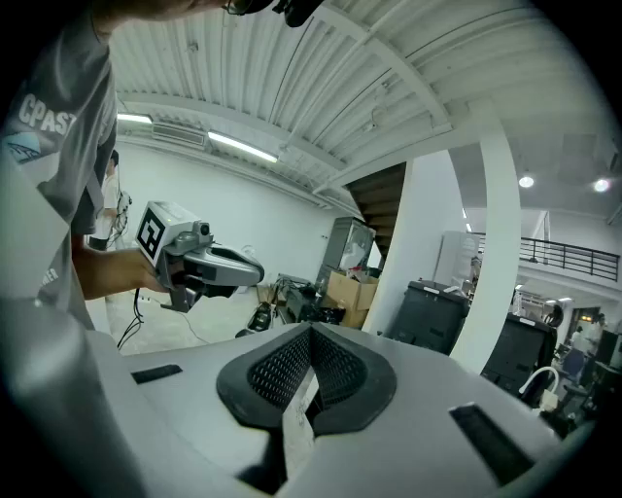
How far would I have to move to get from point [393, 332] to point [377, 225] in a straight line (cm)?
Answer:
approx 212.9 cm
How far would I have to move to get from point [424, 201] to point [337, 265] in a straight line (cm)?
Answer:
approx 143.7 cm
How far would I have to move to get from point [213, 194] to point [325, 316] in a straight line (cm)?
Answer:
approx 328.9 cm
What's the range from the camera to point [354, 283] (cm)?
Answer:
Approximately 140.3 cm.
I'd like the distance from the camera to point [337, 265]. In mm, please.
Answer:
Depth: 2156 mm.
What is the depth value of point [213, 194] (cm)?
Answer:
Depth: 277.7 cm.
